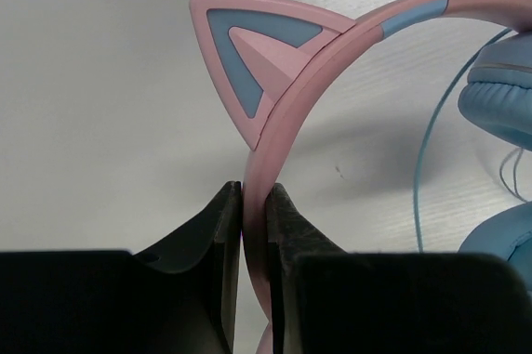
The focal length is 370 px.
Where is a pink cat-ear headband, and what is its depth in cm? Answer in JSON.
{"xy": [272, 51], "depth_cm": 11.7}
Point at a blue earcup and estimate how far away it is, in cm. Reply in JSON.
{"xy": [512, 95], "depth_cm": 12.7}
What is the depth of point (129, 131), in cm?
31.5
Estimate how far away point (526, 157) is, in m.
0.28
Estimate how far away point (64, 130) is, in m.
0.32
